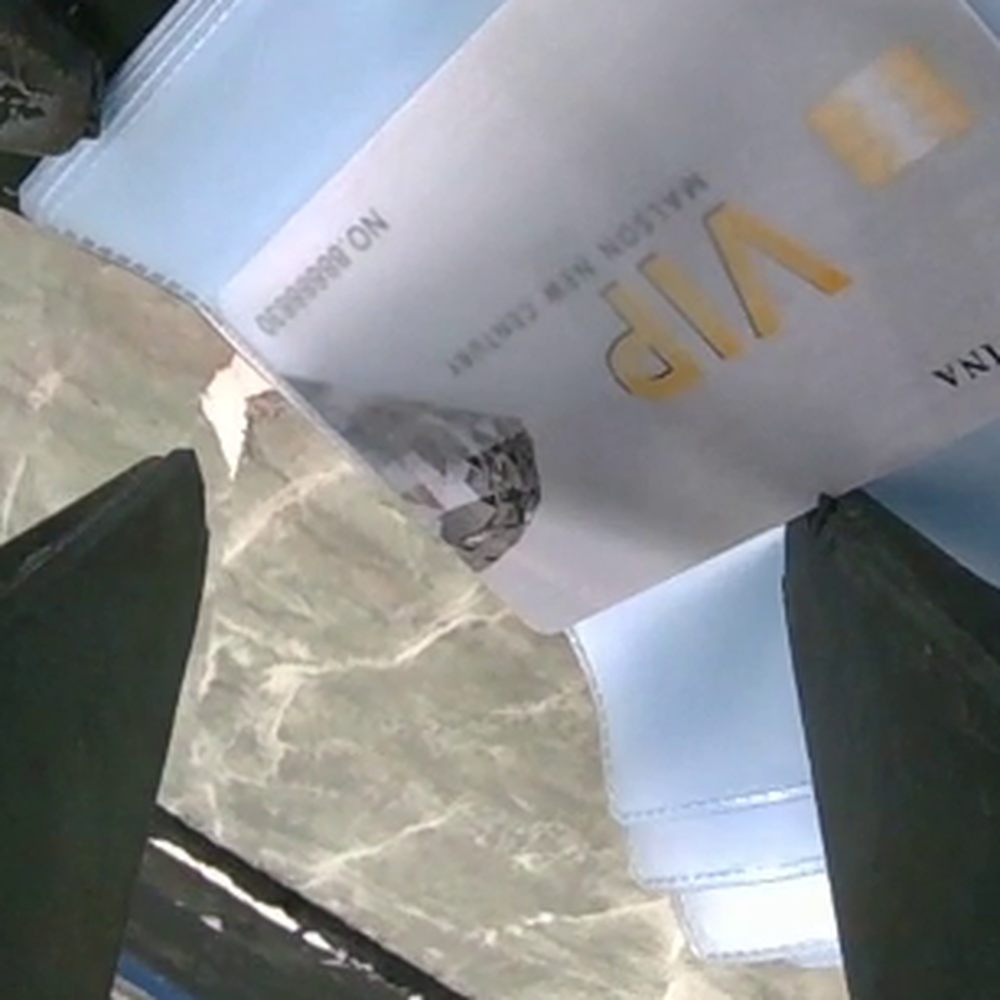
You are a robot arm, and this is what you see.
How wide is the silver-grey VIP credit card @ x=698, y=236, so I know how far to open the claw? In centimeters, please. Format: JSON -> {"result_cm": 5.6}
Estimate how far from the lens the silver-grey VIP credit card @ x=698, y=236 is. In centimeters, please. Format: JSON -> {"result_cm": 12.7}
